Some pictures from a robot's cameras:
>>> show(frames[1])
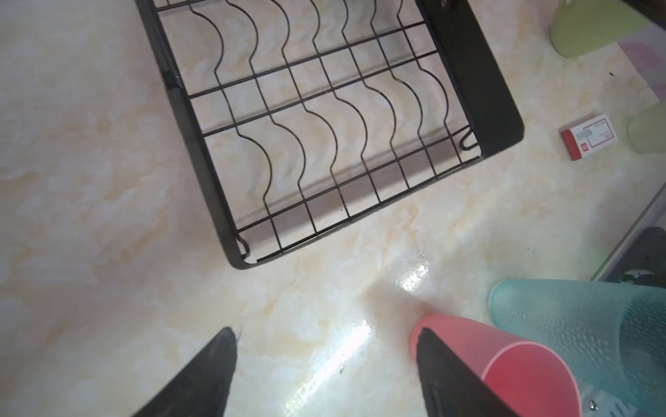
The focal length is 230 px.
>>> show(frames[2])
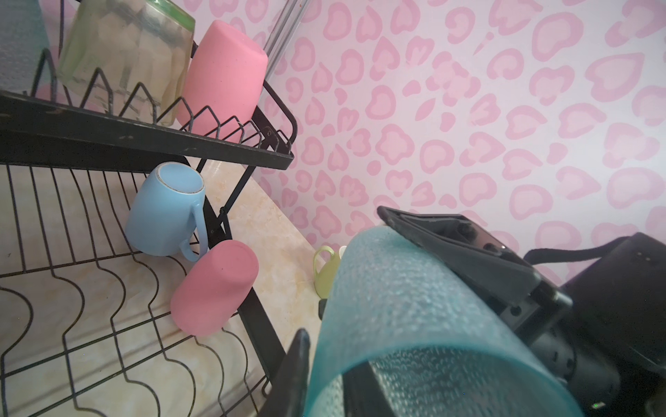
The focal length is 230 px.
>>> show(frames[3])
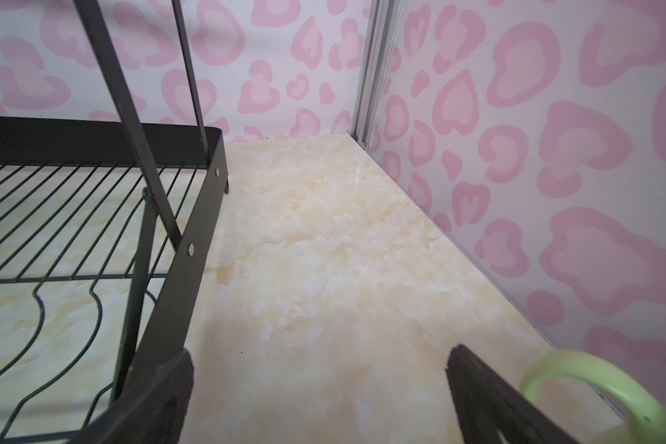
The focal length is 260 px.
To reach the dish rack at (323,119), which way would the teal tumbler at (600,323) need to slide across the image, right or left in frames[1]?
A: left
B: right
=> A
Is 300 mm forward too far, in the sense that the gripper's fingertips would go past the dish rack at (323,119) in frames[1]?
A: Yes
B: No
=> A
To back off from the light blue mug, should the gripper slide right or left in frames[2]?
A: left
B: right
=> B
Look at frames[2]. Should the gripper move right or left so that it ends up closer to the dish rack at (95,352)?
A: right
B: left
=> B
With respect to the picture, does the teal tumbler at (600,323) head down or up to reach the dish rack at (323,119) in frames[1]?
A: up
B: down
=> A
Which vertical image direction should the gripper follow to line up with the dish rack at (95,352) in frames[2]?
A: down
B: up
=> A
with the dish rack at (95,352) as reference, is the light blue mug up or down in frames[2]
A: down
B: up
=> B
